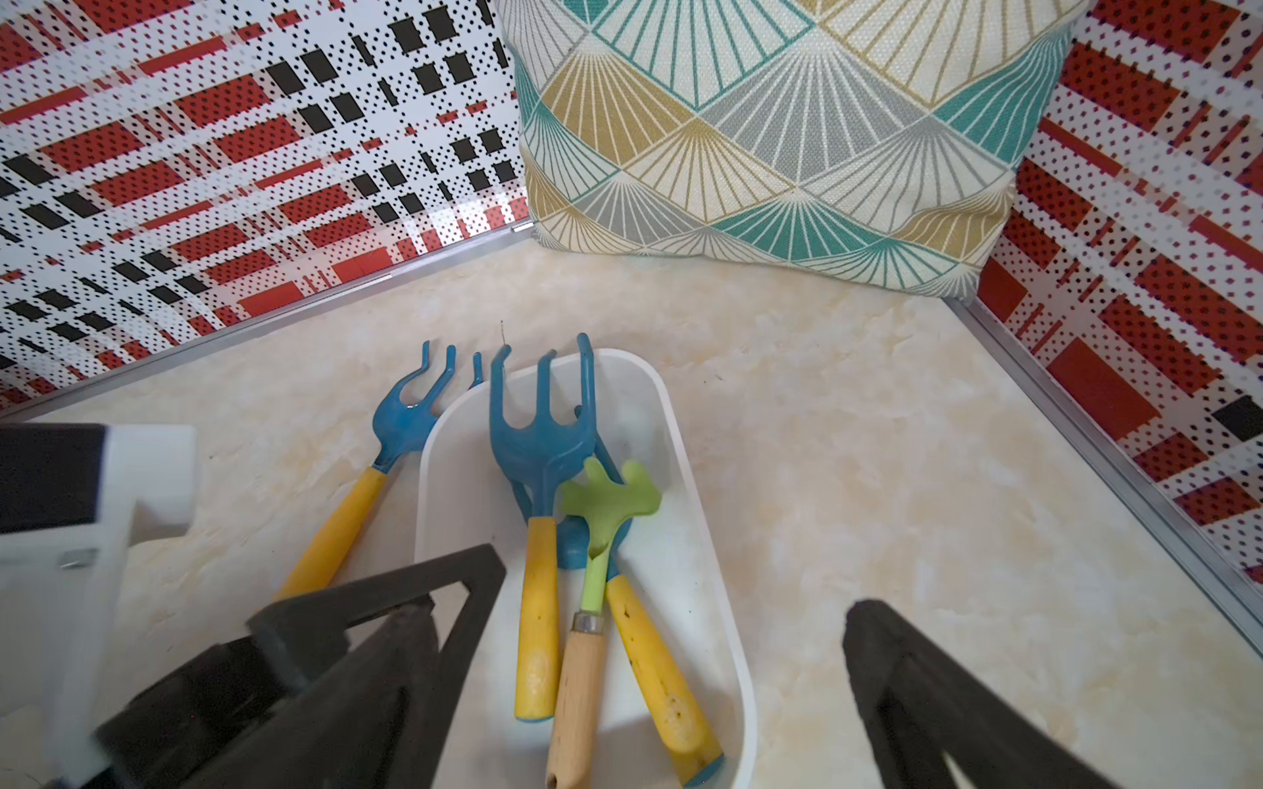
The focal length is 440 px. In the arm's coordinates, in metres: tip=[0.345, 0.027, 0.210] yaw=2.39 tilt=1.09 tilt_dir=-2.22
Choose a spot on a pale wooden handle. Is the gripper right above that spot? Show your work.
Pale wooden handle: at (585, 645)
Going straight down, the gripper lands at: (694, 692)
Error right in the picture ~ -0.059 m
Error up in the picture ~ 0.020 m
Picture right, in the arm's axes = (cos(yaw), sin(yaw)) = (cos(2.39), sin(2.39)) = (-0.731, 0.683)
Picture up, in the arm's axes = (-sin(yaw), cos(yaw)) = (-0.683, -0.731)
Move = error right * picture right + error up * picture up = -0.059 * (-0.731, 0.683) + 0.020 * (-0.683, -0.731) = (0.029, -0.055) m
Goal = tip + move = (0.345, 0.027) + (0.029, -0.055) = (0.374, -0.028) m
Distance to move = sqrt(0.029**2 + (-0.055)**2) = 0.062 m
Lined up (within 0.02 m)? 0.062 >= 0.02, so no
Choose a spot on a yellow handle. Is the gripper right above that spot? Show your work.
Yellow handle: at (326, 551)
Going straight down, the gripper lands at: (694, 692)
Error right in the picture ~ -0.258 m
Error up in the picture ~ 0.078 m
Picture right, in the arm's axes = (cos(yaw), sin(yaw)) = (cos(2.39), sin(2.39)) = (-0.731, 0.683)
Picture up, in the arm's axes = (-sin(yaw), cos(yaw)) = (-0.683, -0.731)
Move = error right * picture right + error up * picture up = -0.258 * (-0.731, 0.683) + 0.078 * (-0.683, -0.731) = (0.135, -0.233) m
Goal = tip + move = (0.345, 0.027) + (0.135, -0.233) = (0.480, -0.206) m
Distance to move = sqrt(0.135**2 + (-0.233)**2) = 0.269 m
Lined up (within 0.02 m)? 0.269 >= 0.02, so no
